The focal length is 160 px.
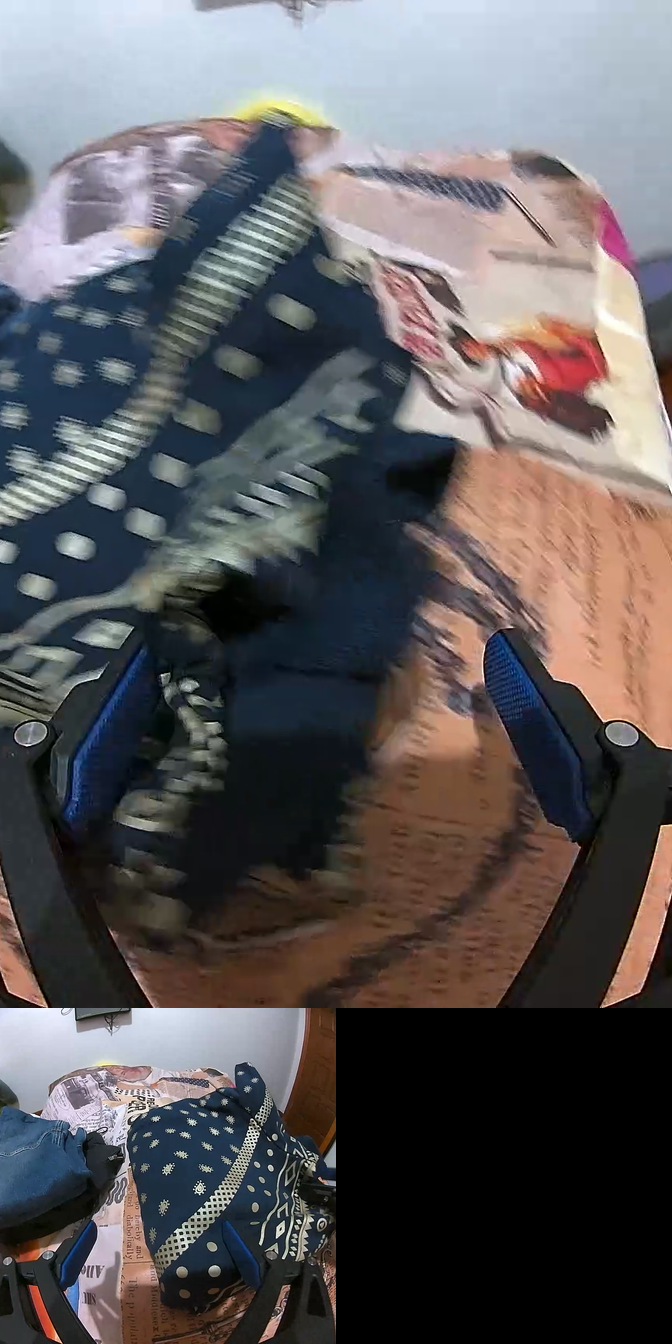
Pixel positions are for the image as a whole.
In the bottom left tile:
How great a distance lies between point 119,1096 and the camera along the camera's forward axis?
0.437 meters

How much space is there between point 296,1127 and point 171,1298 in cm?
228.1

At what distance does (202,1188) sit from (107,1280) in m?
0.138

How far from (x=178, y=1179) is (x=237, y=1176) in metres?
0.054

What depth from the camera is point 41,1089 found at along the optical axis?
3.031 feet

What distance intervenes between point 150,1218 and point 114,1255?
0.081 meters

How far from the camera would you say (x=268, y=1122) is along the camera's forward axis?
15.9 cm

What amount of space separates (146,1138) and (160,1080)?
45.3cm

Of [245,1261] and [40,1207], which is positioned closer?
[245,1261]

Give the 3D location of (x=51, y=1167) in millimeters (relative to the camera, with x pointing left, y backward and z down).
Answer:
(132, -151, -10)

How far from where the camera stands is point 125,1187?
232mm

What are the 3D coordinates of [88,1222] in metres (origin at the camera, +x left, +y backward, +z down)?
(0.053, -0.098, 0.032)

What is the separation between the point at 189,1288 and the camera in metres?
0.089

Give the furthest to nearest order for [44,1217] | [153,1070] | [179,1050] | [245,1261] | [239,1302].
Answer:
[179,1050] > [153,1070] > [44,1217] > [239,1302] > [245,1261]

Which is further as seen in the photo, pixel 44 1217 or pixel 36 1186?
pixel 44 1217

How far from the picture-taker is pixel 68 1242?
0.249 feet

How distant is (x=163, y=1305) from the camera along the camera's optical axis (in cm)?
11.8

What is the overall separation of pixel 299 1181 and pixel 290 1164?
0.022 meters

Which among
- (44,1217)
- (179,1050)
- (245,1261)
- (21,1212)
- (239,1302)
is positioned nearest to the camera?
(245,1261)

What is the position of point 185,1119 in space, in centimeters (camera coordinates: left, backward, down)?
(-2.0, -17.4, -6.3)

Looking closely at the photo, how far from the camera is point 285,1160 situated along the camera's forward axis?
149 mm

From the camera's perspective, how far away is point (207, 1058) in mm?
1140
